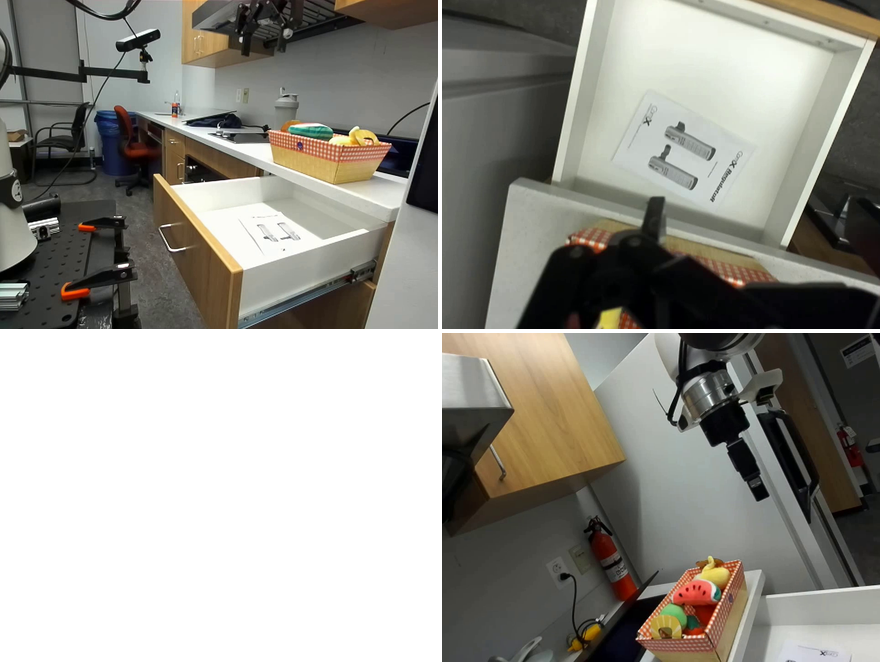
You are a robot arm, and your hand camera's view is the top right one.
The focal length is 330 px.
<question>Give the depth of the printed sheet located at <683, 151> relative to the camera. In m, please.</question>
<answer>Close to 0.603m.</answer>
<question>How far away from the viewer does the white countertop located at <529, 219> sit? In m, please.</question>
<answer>0.464m from the camera.</answer>
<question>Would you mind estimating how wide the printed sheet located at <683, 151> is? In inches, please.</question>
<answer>Looks like 5.8in.</answer>
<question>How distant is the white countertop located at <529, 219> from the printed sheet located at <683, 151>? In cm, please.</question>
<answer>27.2cm</answer>
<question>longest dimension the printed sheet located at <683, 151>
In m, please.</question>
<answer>Probably 0.217m.</answer>
